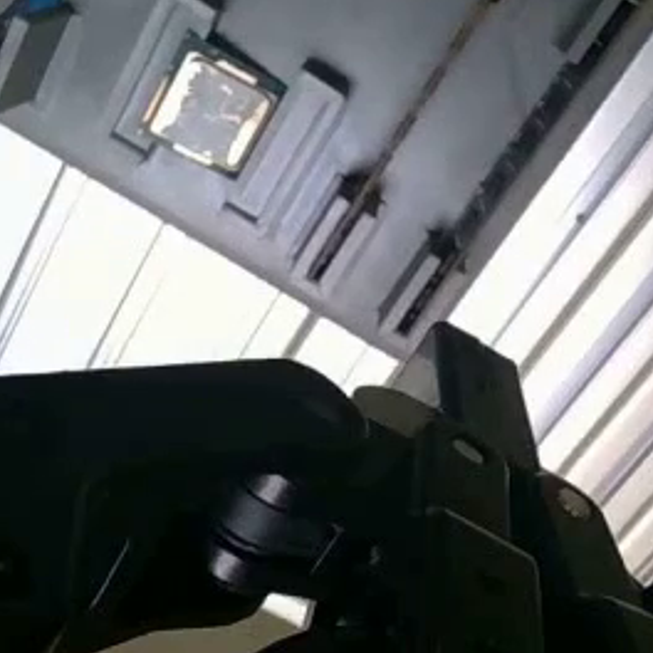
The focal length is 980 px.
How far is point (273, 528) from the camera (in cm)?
10.5
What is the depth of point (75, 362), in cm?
38.0
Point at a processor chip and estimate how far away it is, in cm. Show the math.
Pixel: (213, 107)
Edges: (166, 83), (259, 135)
Size in the image = √((259 − 166)² + (135 − 83)²) = 107 px
True size ≈ 3.3 cm
Distance = focal length × true size / size in the image = 980 × 3.3 / 107 = 30.2 cm
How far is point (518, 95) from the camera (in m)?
0.32
